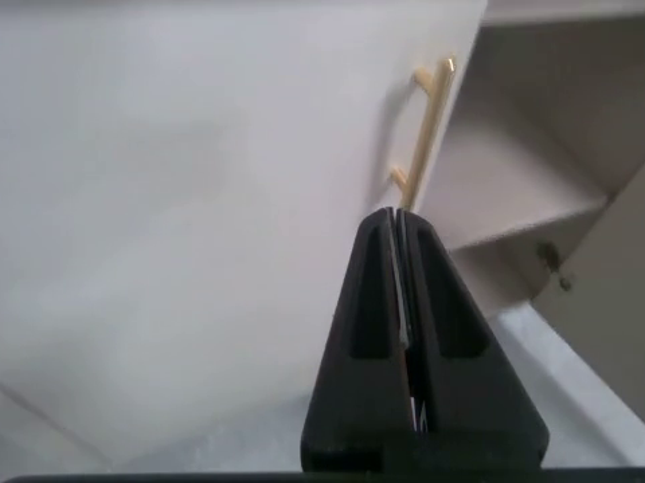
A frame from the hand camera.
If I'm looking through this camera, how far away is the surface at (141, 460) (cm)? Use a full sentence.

The camera is separated from the surface at (141, 460) by 69.4 cm.

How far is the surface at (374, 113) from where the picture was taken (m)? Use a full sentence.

The camera sees the surface at (374, 113) at a depth of 0.334 m.

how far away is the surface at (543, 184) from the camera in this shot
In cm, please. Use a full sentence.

The surface at (543, 184) has a depth from the camera of 65.1 cm.

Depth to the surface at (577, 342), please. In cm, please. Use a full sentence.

The z-distance from the camera to the surface at (577, 342) is 78.3 cm.

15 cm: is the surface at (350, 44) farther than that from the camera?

Yes

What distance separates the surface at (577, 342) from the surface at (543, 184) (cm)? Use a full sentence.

The surface at (543, 184) lies at a distance from the surface at (577, 342) of about 34.2 cm.

